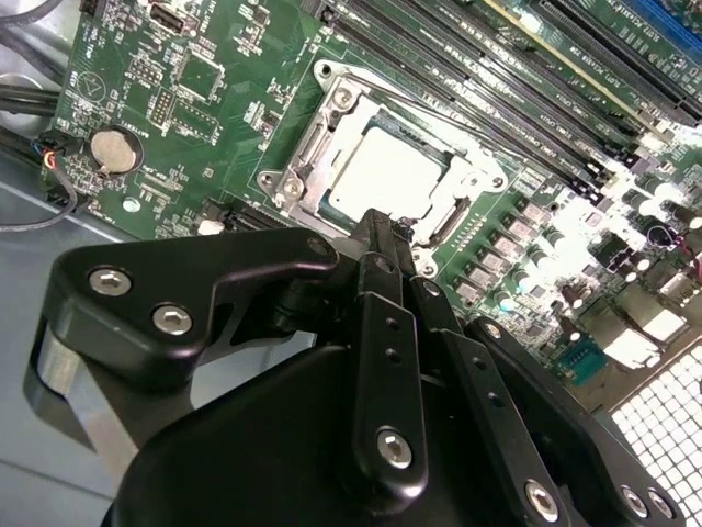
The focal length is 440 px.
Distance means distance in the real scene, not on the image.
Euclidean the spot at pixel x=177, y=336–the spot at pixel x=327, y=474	3.1 centimeters.
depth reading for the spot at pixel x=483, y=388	8.5 centimeters.
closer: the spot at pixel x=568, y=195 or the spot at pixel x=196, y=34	The spot at pixel x=196, y=34.
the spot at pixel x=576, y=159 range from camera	19.6 centimeters.
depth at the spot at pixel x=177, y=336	6.8 centimeters.
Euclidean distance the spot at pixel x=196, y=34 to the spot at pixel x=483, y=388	17.5 centimeters.
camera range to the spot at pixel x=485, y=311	24.0 centimeters.
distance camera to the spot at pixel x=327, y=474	6.3 centimeters.
